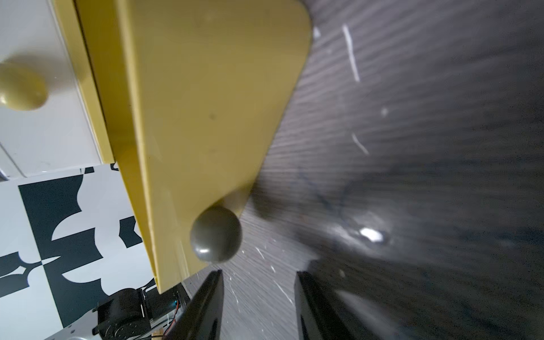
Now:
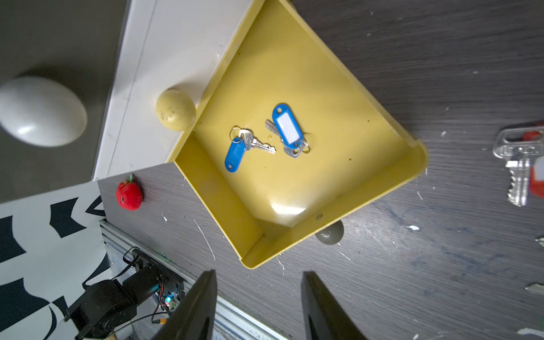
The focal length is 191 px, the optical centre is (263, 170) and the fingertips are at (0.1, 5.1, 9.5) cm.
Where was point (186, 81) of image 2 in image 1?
[21, 52]
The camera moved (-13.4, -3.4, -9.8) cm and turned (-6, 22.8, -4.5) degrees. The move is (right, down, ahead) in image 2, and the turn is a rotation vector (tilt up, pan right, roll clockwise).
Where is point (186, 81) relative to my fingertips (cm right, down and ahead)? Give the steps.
Same point in image 1: (21, 52)
Lens distortion: small
With the camera's turn undone = (21, 52) rotated by (6, -22.8, 4.5) degrees = (-508, -245)
Disparity in x = -508 - 186 = -694 px
Pixels from centre = -508 - 263 = -771 px
Depth = (focal length × move right - pixels from centre × move ahead) / disparity = (191 × (-13.4) - (-771) × (-9.8)) / (-694) = (-2559.4 - 7555.8) / (-694) = -10115.2 / (-694) = 14.6 cm
Right of the camera ≈ -5.9 cm
Down from the camera ≈ -6.4 cm
From the fingertips = (right, down, depth) - fingertips = (-5.9, -6.4, 14.6) - (0.1, 5.1, 9.5) = (-6.0, -11.5, 5.1) cm
Between the fingers? no
